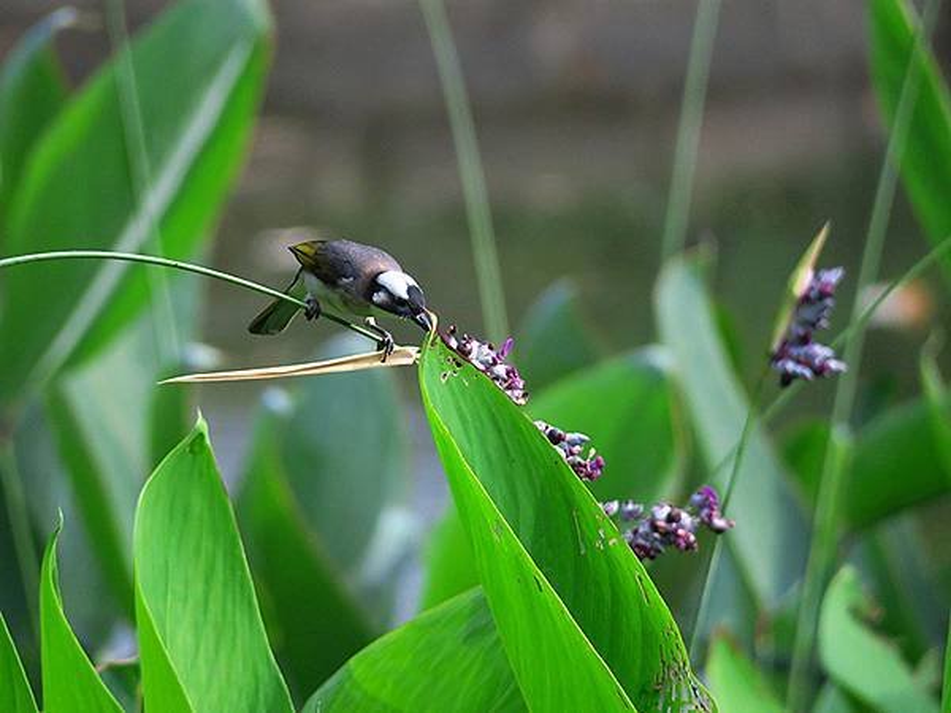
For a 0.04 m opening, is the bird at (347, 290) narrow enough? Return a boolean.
false

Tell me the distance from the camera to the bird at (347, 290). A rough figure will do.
1.7 m

